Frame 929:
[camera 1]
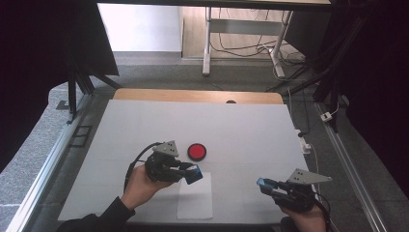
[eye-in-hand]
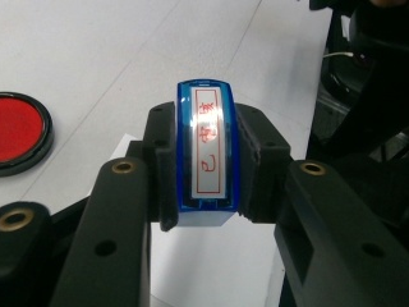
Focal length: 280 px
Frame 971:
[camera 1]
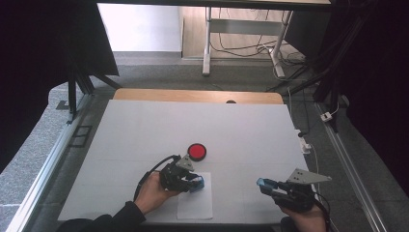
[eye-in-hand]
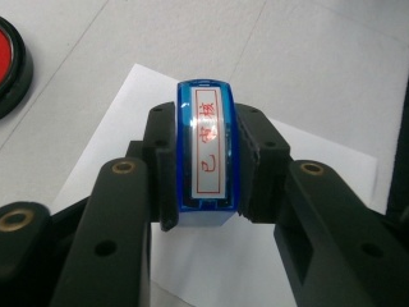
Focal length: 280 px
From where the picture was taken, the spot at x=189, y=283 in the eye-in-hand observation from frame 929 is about 19 cm away.
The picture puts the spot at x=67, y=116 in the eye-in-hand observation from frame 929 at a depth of 22 cm.
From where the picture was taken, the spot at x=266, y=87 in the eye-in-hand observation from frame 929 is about 31 cm away.
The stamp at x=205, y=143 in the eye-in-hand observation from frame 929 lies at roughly 9 cm from the camera.
